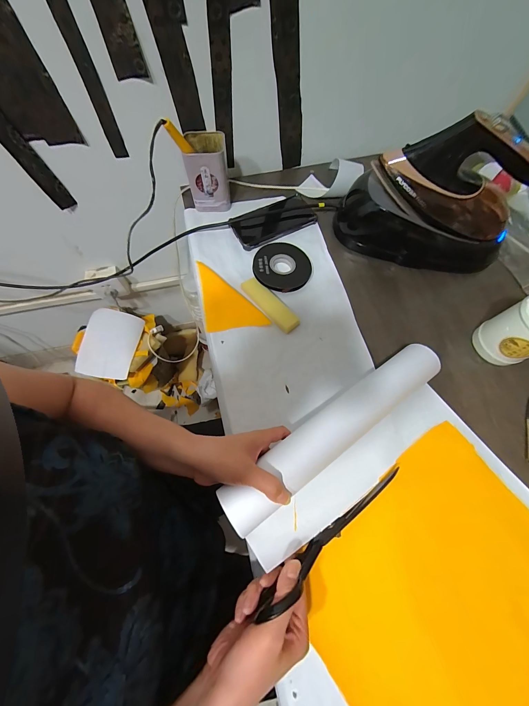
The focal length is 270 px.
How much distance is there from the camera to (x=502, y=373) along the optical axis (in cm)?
44.2

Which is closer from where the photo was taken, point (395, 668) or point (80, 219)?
point (395, 668)

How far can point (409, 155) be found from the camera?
0.415 metres

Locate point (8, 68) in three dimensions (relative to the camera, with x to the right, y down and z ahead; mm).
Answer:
(-372, -413, 391)

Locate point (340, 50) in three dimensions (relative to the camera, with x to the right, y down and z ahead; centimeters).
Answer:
(13.2, -52.9, 47.0)

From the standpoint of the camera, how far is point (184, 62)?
1.363 feet

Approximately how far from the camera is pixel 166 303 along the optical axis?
3.198 ft

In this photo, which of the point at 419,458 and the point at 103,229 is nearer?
the point at 419,458

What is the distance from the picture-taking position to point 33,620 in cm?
16.6

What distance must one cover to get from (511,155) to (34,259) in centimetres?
100.6

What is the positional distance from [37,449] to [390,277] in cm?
56.2

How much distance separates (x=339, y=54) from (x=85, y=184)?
1.775ft

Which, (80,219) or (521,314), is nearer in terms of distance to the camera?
(521,314)

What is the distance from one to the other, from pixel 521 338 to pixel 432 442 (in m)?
0.193

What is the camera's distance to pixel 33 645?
0.526ft

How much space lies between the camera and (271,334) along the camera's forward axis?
1.494ft

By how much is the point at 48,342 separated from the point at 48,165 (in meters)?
0.653

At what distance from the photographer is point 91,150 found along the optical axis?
1.658 feet

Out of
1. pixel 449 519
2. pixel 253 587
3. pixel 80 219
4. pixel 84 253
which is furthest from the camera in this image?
pixel 84 253

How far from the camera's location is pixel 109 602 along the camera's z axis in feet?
0.704

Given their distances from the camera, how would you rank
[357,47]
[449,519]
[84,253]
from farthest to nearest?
[84,253] > [357,47] > [449,519]

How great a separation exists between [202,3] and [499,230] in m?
0.564

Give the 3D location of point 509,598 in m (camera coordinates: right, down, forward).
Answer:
(0.296, 0.296, 0.325)
